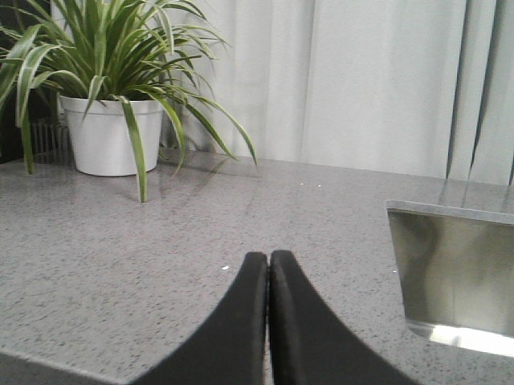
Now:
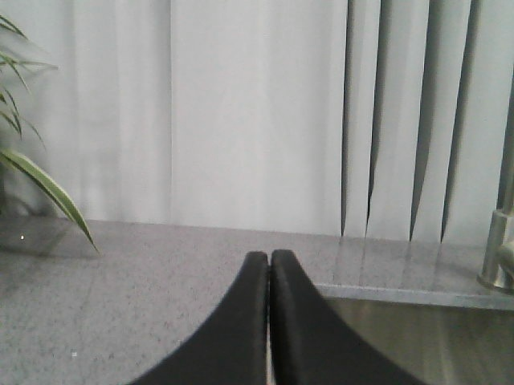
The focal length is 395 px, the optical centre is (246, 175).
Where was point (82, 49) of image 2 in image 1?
[243, 25]
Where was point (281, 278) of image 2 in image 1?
on the gripper
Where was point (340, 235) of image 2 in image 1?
[445, 177]
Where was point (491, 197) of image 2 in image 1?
out of view
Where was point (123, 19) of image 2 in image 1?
[277, 0]
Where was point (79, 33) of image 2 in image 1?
[242, 12]
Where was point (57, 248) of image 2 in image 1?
[227, 171]
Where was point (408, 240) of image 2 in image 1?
[507, 184]
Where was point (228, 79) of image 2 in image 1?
[357, 46]
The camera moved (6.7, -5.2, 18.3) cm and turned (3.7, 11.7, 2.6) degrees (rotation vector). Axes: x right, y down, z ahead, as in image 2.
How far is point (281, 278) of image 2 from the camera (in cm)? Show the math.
Same point in image 1: it moves with the camera, so can't triangulate
Depth by eye ≈ 9.6 cm
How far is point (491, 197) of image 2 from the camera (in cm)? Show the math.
Same point in image 1: out of view, so can't triangulate
Depth by eye ≈ 59.1 cm
